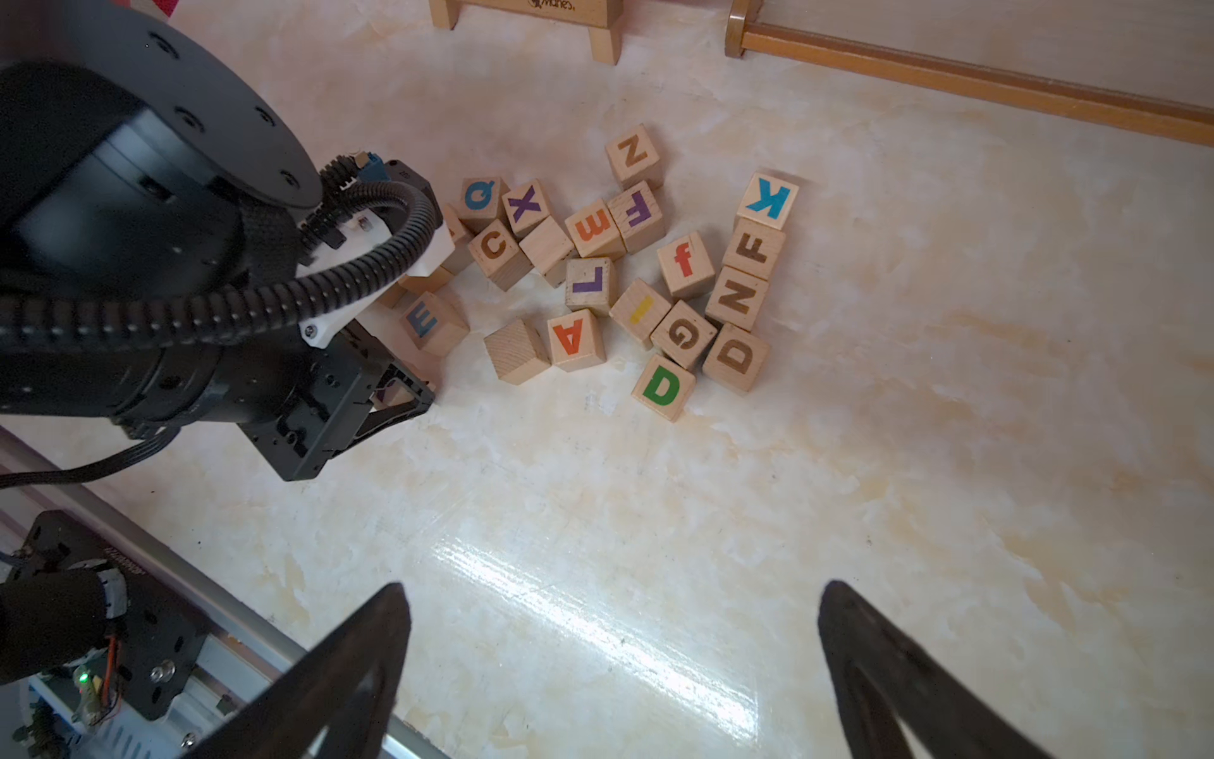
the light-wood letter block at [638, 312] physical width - 2.9 centimetres.
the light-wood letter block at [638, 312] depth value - 26.5 centimetres.
